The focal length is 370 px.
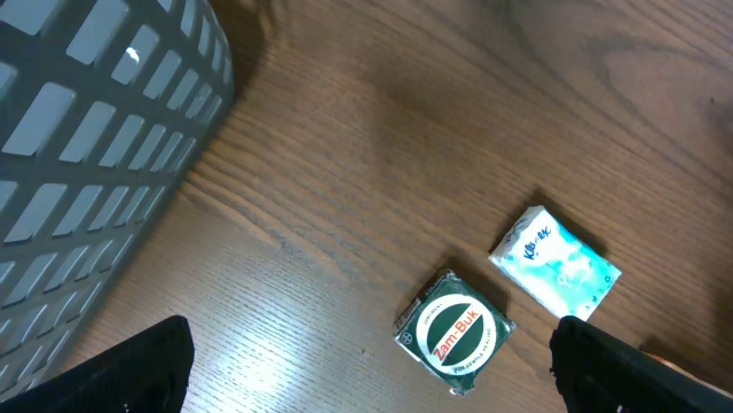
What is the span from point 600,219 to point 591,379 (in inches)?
10.07

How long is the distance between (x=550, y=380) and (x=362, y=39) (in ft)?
0.995

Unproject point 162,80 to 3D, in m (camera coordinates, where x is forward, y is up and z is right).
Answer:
(0.174, 0.060, -0.098)

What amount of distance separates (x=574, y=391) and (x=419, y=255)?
204 mm

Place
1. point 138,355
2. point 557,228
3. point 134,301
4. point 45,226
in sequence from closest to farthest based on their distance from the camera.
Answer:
point 138,355, point 45,226, point 557,228, point 134,301

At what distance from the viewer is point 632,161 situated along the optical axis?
29.2 cm

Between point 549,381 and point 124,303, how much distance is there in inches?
13.10

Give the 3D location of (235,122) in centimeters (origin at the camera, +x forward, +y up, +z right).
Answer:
(28.6, 6.6, -10.3)

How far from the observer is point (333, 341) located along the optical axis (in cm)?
28.4

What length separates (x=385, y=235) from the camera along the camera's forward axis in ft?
0.941

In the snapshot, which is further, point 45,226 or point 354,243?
point 354,243

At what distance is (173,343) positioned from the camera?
0.090m

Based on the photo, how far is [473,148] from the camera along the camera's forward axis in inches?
11.42

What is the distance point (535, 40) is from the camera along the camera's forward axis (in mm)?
293

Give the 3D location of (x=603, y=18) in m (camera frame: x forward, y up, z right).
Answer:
(0.295, 0.151, 0.187)

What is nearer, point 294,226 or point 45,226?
point 45,226

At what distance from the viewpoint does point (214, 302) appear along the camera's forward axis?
0.283m

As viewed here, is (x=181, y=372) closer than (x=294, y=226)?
Yes

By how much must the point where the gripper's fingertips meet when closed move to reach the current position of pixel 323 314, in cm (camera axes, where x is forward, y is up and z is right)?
(18.9, -4.8, -3.4)

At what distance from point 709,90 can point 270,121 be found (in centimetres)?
35.0

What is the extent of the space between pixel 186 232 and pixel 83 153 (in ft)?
0.464

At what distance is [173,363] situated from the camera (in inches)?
3.53

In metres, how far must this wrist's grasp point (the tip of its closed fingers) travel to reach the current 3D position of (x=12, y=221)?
0.140

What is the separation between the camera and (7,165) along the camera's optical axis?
0.392 ft

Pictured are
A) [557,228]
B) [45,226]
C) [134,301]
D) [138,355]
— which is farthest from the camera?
[134,301]

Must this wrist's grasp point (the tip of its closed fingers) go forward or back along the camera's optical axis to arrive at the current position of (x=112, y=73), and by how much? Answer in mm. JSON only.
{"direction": "forward", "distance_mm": 45}

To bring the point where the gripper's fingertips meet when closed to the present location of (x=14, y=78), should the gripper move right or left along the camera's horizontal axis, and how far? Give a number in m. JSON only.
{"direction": "left", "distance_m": 0.100}
